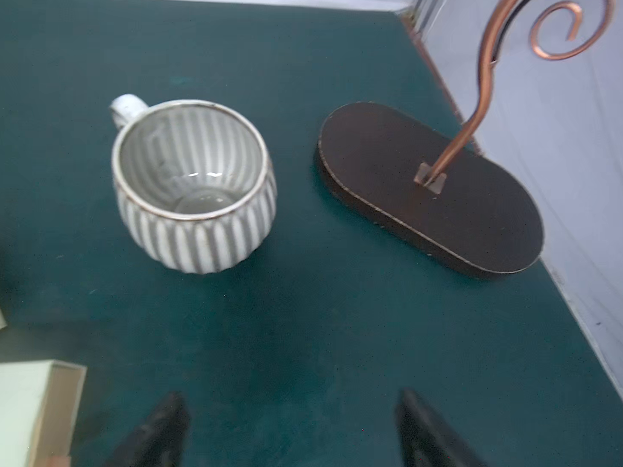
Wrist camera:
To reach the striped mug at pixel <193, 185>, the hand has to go left.
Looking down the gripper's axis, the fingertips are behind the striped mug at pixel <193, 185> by 0.163 meters.
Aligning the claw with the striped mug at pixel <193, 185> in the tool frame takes 0.071 meters left and 0.027 meters up.
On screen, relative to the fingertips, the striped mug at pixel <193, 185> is higher.
